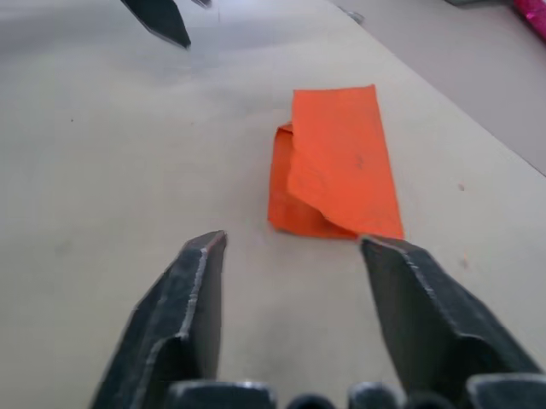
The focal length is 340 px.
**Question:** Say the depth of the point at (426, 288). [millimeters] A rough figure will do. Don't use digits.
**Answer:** sixty-five millimetres

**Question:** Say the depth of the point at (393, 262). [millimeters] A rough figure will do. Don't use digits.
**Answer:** seventy-eight millimetres

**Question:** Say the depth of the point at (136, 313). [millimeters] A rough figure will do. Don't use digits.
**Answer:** sixty-one millimetres

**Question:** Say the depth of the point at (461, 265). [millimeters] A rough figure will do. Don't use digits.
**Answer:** one hundred sixty-three millimetres

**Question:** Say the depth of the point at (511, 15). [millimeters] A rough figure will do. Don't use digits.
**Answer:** three hundred seventy-three millimetres

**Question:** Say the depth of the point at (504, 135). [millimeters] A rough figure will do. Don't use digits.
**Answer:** two hundred thirty-seven millimetres

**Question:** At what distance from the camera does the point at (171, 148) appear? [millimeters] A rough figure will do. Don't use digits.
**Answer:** two hundred millimetres

